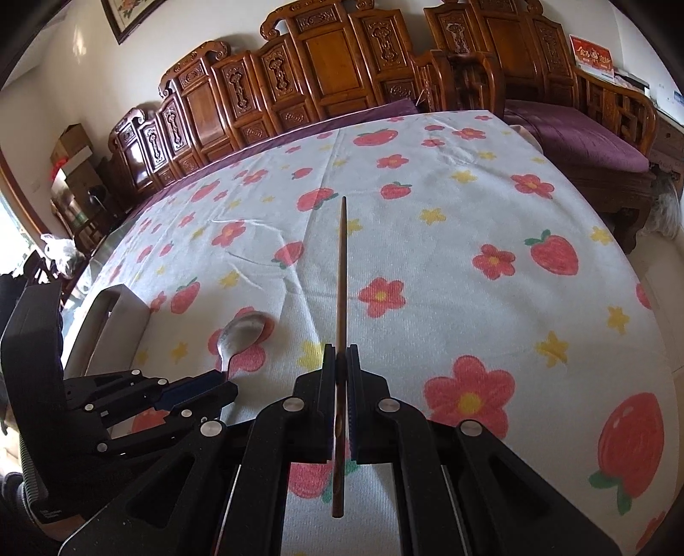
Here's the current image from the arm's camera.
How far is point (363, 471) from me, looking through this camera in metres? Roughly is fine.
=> 0.12 metres
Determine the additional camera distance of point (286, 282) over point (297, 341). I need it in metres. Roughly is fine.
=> 0.04 metres
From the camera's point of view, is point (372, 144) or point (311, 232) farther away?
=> point (372, 144)
